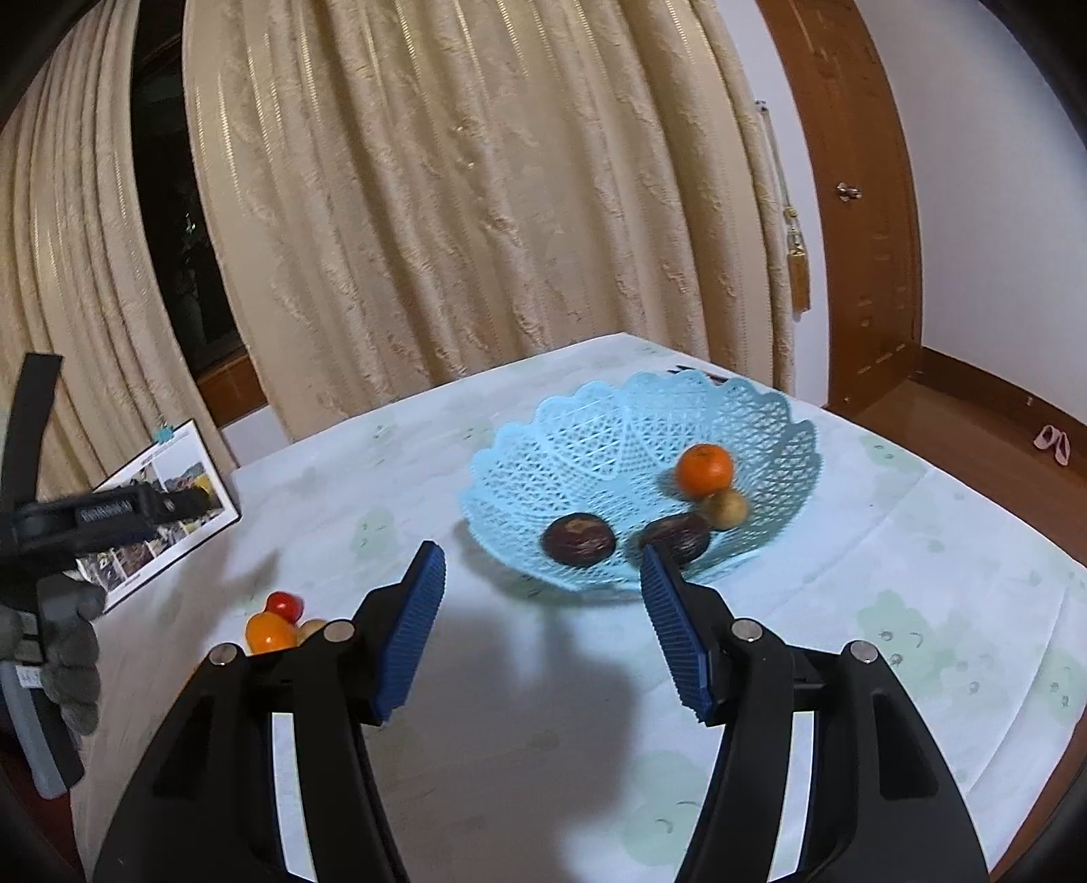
Can I get the width of the dark brown fruit @ [579, 541]? Answer in a sentence. The dark brown fruit @ [579, 541] measures 0.039 m across.
Depth estimate for the small orange @ [704, 470], please. Answer in a sentence. The distance from the camera to the small orange @ [704, 470] comes out to 0.244 m.
How far back from the lens is the pale blue basket @ [602, 449]? Answer in a sentence. The range from the camera to the pale blue basket @ [602, 449] is 0.325 m.
